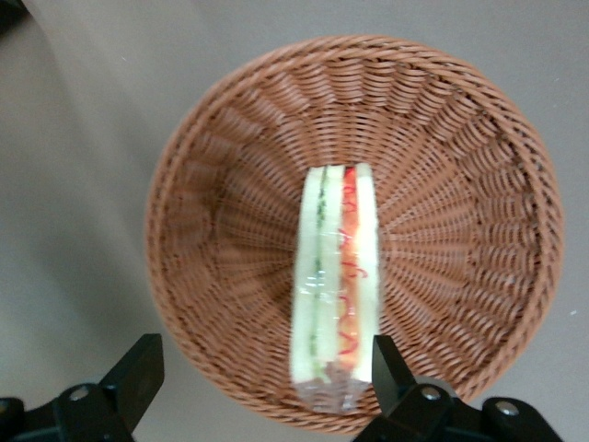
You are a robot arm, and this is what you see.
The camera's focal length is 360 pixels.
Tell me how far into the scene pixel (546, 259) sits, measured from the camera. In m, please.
0.243 meters
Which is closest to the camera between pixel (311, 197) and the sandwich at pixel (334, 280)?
the sandwich at pixel (334, 280)
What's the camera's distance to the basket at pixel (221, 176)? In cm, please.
28.5 centimeters
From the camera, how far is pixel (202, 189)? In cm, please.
27.9 centimeters
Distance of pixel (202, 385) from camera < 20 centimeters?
no
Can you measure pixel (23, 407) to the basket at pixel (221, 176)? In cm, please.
20.2 centimeters
